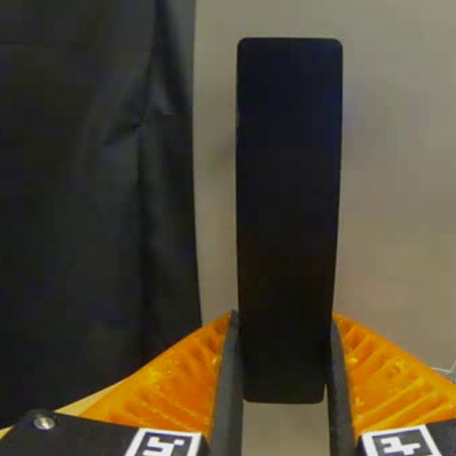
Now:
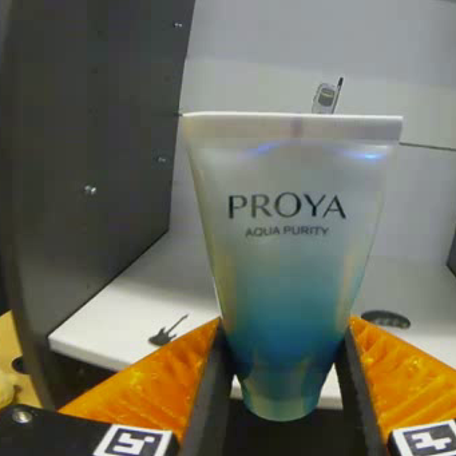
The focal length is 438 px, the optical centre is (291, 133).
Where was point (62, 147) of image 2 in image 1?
hidden
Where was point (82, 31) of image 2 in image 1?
hidden
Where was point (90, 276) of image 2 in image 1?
hidden
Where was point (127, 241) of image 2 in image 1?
hidden
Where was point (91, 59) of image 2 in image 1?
hidden
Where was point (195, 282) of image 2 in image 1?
hidden
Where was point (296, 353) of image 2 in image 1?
moved
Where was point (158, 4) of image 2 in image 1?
hidden
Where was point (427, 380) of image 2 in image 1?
on the gripper
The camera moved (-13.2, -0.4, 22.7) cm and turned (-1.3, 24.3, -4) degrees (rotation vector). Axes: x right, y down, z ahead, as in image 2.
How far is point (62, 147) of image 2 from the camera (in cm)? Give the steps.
In image 1: hidden, so can't triangulate
Depth ~ 25.3 cm
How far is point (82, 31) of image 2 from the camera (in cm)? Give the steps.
In image 1: hidden, so can't triangulate
Depth ~ 25.4 cm
